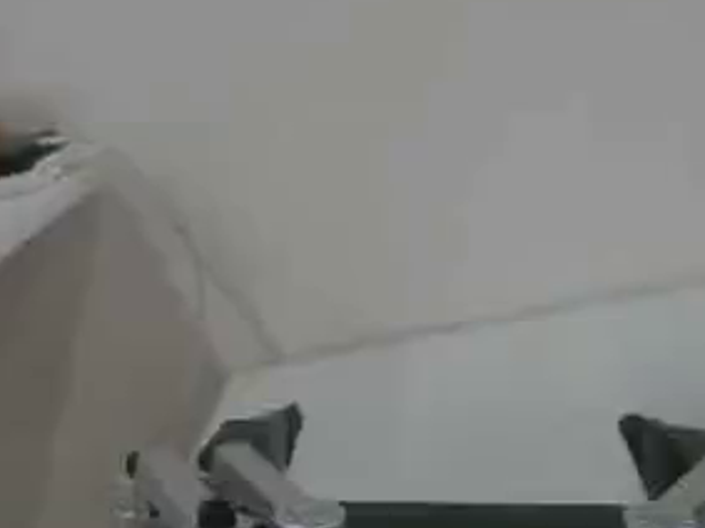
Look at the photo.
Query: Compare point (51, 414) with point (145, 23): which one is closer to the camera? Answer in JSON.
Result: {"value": "point (145, 23)"}
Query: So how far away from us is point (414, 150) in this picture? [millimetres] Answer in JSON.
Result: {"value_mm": 656}
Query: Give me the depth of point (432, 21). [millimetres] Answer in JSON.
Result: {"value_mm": 616}
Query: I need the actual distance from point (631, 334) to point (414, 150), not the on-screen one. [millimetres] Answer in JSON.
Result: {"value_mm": 223}
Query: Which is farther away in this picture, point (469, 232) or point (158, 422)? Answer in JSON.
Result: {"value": "point (158, 422)"}
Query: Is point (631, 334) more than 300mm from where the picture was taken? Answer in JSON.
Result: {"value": true}
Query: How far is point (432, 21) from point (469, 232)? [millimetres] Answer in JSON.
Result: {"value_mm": 174}
